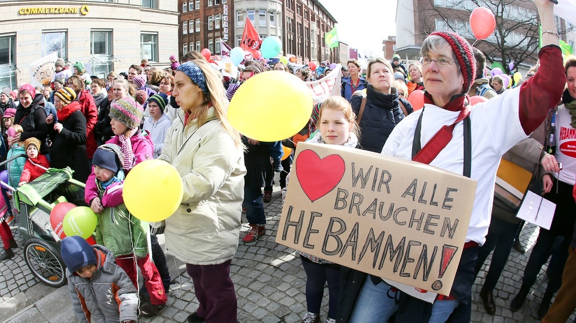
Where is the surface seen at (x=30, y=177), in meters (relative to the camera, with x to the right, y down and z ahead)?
(-3.25, 0.20, 4.71)

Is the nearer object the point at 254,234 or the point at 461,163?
the point at 461,163

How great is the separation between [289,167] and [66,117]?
132 inches

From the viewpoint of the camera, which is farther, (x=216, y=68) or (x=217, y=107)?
(x=216, y=68)

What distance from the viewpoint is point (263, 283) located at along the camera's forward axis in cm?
353

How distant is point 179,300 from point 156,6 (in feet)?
99.9

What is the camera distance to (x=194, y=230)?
2512 mm

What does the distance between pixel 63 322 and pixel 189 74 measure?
249cm

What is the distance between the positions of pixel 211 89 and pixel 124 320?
5.98ft

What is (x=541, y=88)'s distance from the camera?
145 centimetres

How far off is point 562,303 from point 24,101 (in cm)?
700

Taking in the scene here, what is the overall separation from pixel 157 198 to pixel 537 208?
2598 mm

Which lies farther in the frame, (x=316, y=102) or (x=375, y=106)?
(x=316, y=102)

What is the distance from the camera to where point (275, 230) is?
4703mm

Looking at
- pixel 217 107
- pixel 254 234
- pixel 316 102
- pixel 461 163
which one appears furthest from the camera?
pixel 316 102

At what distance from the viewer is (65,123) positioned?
513cm

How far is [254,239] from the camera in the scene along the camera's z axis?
440cm

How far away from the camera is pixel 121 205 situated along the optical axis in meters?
3.14

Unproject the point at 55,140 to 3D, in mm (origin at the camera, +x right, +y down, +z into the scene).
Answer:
(-3172, -280, 5098)

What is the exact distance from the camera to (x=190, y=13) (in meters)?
59.7

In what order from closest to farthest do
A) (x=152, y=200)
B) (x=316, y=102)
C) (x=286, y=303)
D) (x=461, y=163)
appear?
(x=461, y=163) → (x=152, y=200) → (x=286, y=303) → (x=316, y=102)

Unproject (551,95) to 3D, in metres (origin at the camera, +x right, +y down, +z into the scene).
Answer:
(1.01, -0.26, 1.44)

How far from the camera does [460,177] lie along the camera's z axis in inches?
55.7
